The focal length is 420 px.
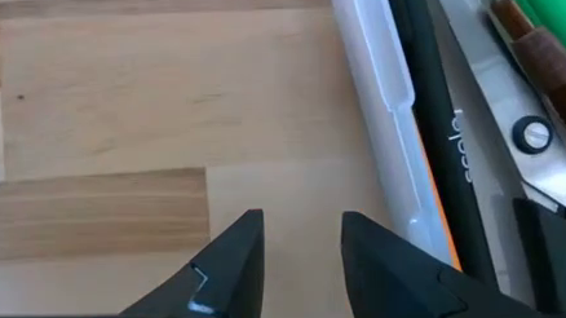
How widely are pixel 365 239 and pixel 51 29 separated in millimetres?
99

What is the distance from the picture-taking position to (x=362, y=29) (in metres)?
0.104

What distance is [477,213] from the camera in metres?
0.107

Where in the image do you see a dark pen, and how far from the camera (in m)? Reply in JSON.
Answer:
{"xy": [432, 113], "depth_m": 0.108}

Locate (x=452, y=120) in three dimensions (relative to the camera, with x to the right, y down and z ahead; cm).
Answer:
(4.3, -1.0, 10.7)

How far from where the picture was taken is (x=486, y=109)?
117 millimetres

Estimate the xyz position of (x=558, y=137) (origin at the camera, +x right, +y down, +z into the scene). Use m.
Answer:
(0.074, -0.006, 0.114)

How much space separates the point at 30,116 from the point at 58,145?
1.1 cm

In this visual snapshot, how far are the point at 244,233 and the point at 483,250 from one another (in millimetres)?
61

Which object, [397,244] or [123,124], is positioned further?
[123,124]

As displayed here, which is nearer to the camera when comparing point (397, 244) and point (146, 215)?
point (397, 244)

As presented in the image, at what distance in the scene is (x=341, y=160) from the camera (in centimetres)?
12.0

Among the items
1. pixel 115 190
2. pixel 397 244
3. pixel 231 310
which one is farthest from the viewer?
pixel 115 190

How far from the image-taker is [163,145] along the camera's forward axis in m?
0.115

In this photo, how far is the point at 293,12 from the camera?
121 mm

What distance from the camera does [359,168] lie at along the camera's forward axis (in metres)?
0.121

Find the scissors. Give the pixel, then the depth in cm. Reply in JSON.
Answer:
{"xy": [534, 136], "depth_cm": 11.3}

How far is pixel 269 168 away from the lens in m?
0.119

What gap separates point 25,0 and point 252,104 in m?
0.069
